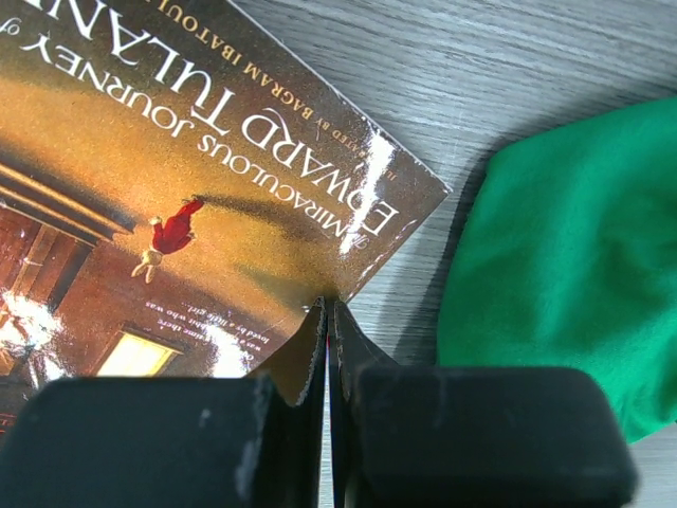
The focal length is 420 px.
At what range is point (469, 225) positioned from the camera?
0.491 feet

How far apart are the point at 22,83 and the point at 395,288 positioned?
0.134m

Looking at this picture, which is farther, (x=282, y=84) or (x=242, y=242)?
(x=242, y=242)

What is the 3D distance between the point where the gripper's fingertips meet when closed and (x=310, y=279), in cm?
1.2

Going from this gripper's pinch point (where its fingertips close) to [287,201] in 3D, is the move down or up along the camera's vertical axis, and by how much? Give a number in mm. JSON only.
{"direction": "up", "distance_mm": 35}

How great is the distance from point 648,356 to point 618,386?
0.042ft

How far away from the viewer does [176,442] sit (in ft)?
0.100

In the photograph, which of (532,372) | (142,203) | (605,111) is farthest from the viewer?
(605,111)

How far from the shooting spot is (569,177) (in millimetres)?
131

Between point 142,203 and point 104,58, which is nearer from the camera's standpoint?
point 104,58

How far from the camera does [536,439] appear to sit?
0.031 meters

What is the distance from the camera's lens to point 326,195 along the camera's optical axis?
0.427ft

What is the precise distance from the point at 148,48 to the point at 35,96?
0.031 meters

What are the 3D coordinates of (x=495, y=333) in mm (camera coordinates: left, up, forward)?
(-52, -26, 139)

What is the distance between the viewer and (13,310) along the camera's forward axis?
133 mm

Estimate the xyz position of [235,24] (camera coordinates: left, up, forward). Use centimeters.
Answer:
(2.6, 5.7, 10.2)

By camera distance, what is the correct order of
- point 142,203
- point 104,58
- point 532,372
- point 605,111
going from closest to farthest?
point 532,372
point 104,58
point 142,203
point 605,111

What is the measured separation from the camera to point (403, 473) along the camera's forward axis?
0.097 feet

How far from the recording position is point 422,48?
4.88 inches

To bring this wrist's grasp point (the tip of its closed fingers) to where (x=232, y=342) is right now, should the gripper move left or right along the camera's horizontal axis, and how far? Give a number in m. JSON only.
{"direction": "left", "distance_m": 0.037}

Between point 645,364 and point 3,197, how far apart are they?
0.193 meters

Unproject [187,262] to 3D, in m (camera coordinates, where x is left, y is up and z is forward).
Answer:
(0.049, -0.002, 0.135)

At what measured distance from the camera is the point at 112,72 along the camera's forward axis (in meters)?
0.103

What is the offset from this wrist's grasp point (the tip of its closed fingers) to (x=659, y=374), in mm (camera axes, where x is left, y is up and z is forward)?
(-133, -30, 17)

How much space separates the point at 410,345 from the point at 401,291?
32 mm

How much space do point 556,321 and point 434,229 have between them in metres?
0.053

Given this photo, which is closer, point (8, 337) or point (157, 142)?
point (157, 142)
